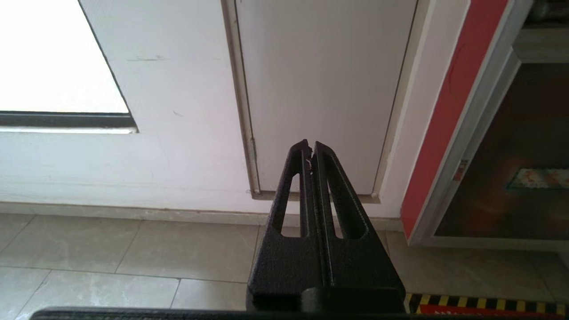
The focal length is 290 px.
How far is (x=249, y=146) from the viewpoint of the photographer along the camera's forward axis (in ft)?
3.77

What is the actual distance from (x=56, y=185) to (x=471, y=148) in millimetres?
1718

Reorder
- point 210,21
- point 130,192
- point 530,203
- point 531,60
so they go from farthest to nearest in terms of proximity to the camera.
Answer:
point 130,192, point 530,203, point 210,21, point 531,60

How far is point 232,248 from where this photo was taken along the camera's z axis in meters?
1.33

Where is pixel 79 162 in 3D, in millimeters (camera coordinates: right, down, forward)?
(-895, -5, 1256)

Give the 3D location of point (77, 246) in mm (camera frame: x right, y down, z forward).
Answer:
(-993, 396, 1377)

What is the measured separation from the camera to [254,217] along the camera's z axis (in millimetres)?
1384

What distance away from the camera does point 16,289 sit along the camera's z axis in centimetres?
124.2

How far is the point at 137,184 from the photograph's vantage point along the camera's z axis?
4.310 ft

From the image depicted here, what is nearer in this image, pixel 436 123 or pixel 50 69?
pixel 436 123

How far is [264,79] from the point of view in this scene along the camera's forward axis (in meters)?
0.96

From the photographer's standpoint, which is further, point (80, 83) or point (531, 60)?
point (80, 83)

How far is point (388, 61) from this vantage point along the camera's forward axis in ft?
2.91

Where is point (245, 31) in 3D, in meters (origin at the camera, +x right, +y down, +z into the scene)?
(-0.120, -0.394, 0.863)

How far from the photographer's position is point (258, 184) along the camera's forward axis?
50.90 inches

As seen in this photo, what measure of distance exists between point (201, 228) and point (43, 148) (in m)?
0.75

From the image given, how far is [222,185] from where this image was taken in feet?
4.17

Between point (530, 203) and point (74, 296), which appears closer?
point (530, 203)

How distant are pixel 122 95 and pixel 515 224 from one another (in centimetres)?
144.9

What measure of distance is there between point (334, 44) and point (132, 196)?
113.2 centimetres

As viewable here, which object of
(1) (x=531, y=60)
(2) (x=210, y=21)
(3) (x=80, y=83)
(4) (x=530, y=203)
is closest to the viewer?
(1) (x=531, y=60)

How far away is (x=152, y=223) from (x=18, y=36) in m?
0.90

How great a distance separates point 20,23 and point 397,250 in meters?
1.64
